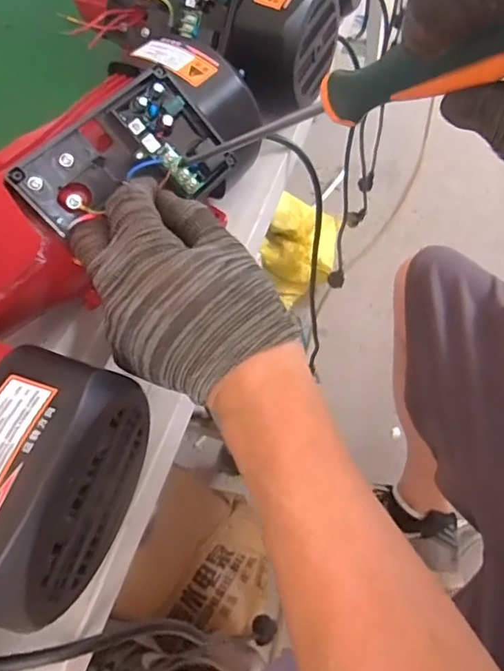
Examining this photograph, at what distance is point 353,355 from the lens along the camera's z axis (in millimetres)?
1182

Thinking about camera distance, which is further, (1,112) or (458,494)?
(1,112)

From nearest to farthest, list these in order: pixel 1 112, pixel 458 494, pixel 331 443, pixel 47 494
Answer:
1. pixel 47 494
2. pixel 331 443
3. pixel 458 494
4. pixel 1 112

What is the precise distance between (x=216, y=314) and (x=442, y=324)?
412mm

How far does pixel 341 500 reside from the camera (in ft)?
0.90

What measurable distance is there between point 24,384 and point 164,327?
0.07m

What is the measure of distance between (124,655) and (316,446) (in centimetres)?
66.7

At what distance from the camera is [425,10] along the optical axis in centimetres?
13.2

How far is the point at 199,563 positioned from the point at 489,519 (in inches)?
18.33

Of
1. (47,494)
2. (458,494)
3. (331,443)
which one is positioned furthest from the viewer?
(458,494)

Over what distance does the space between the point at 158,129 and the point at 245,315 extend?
0.15 m

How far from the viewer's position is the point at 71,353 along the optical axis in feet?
1.39

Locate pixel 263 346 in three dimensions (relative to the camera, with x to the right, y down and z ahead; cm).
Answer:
(0.7, 0.1, 27.9)

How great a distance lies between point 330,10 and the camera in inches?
16.84

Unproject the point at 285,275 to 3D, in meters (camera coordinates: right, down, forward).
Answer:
(0.080, -0.151, 1.182)

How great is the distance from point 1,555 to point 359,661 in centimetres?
15.6

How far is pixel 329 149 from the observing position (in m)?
1.26

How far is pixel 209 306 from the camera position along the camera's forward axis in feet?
0.89

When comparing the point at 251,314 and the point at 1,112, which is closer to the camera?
the point at 251,314

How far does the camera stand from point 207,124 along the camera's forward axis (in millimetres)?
347

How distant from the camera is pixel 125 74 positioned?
366mm

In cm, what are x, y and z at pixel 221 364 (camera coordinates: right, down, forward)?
(-1.4, 1.0, 27.8)
